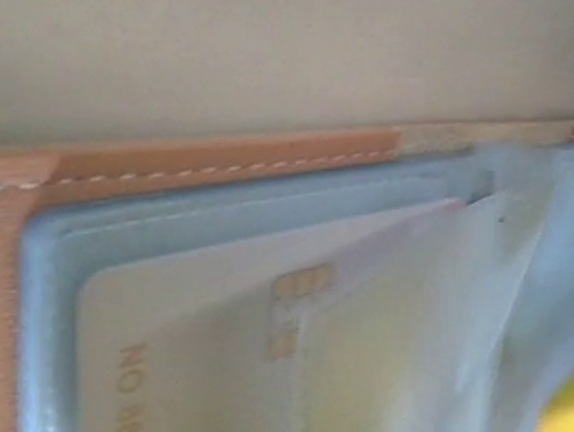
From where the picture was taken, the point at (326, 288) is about 9.2 cm away.
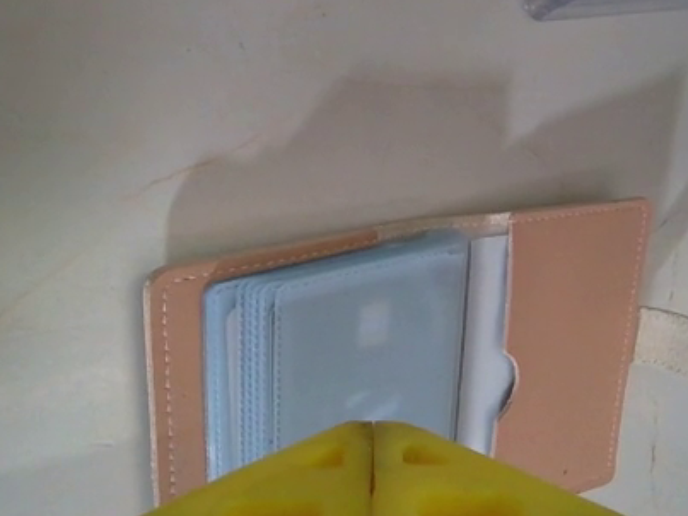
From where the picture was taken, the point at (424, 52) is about 16.3 cm away.
